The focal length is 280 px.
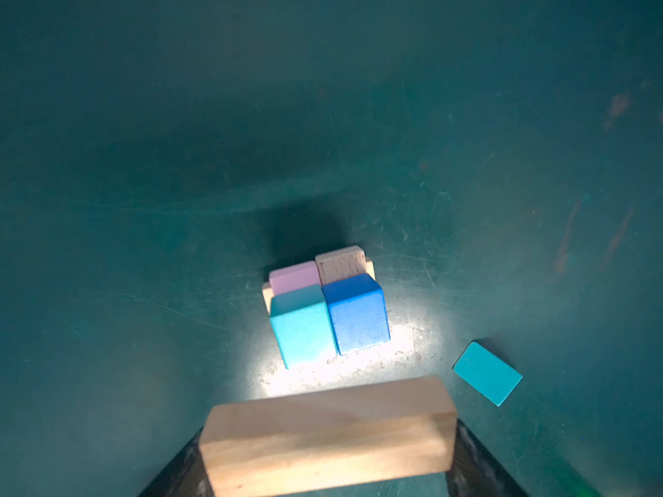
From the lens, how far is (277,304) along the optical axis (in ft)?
0.50

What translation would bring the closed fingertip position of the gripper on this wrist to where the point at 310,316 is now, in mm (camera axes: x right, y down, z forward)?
(-10, -24, 55)

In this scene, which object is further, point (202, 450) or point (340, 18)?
point (340, 18)

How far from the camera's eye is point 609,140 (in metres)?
0.21

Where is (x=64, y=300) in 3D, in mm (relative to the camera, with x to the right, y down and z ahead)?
(-173, 31, 176)

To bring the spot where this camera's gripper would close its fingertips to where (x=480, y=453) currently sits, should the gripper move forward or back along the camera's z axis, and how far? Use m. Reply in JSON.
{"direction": "back", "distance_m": 0.018}

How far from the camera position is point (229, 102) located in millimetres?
172

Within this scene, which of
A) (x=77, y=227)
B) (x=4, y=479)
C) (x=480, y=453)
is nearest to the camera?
(x=480, y=453)

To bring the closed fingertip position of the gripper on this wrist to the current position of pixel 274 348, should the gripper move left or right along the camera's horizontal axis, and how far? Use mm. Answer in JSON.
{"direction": "left", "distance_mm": 41}

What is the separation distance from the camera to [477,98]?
19.3cm

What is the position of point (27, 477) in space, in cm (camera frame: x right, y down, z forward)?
(-23.0, 16.1, 19.4)

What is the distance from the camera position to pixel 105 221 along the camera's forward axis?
0.566 ft

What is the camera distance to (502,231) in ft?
0.70

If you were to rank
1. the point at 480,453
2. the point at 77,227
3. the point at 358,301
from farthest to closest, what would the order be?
the point at 77,227
the point at 358,301
the point at 480,453

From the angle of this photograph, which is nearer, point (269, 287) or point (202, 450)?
point (202, 450)

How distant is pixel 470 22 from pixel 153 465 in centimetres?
37.0

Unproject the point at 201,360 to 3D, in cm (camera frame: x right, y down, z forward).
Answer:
(-9.5, 7.8, 19.7)

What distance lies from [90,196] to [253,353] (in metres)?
0.14

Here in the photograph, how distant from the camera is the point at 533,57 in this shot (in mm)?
194

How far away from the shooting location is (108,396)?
192mm

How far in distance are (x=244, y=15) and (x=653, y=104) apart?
28.6 cm

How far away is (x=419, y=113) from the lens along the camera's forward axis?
18.9 cm

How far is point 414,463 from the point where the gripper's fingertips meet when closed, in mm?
29

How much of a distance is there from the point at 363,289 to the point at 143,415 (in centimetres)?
19.1

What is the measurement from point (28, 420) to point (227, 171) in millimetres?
218

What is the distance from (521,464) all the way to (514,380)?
0.13 m
